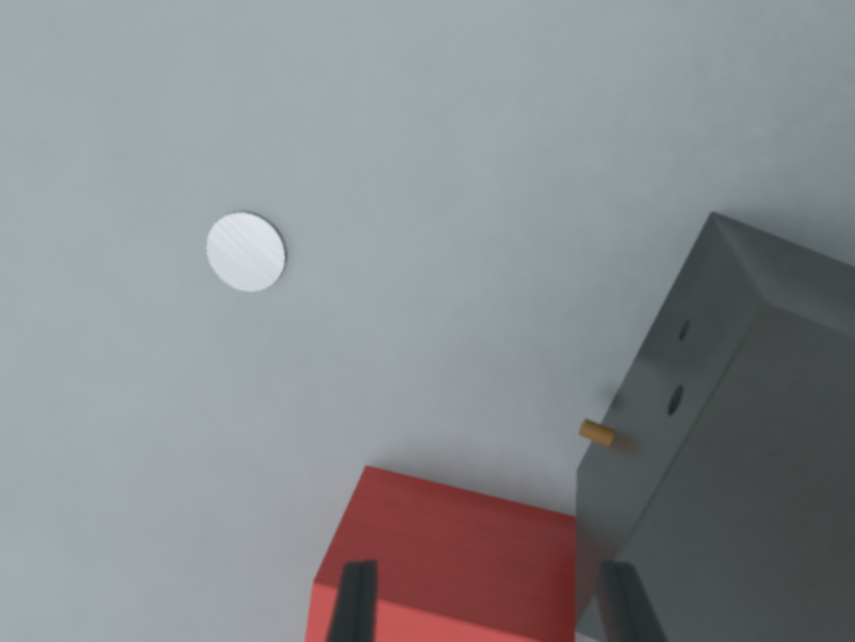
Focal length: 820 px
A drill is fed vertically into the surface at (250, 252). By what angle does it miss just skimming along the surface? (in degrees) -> 90
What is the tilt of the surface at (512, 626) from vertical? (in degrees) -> 1
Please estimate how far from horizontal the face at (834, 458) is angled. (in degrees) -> 0
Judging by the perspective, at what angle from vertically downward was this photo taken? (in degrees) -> 24
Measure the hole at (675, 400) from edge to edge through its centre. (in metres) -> 0.007
